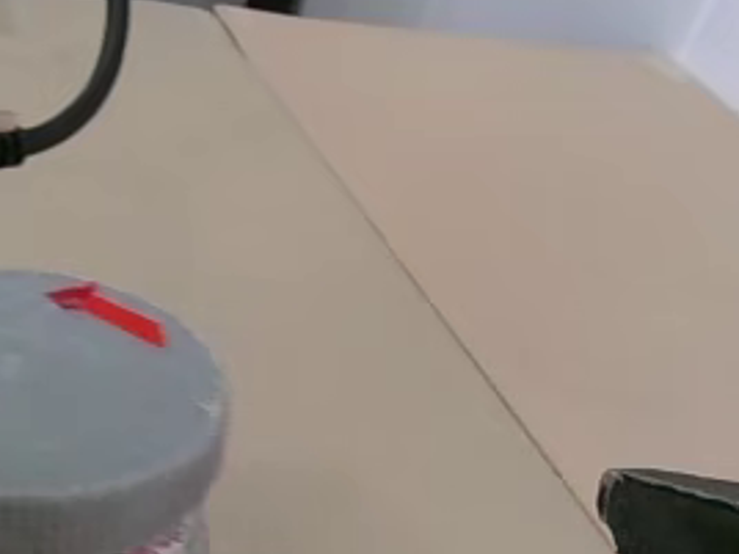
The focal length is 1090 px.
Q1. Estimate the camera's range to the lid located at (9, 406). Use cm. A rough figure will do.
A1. ~12 cm.

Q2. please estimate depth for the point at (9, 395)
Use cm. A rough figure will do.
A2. ~12 cm.

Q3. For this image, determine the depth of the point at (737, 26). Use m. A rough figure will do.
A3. ~0.87 m.

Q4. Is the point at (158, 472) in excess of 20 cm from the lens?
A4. No.

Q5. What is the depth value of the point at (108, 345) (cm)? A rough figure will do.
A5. ~13 cm.

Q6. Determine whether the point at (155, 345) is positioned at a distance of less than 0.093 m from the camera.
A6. No.

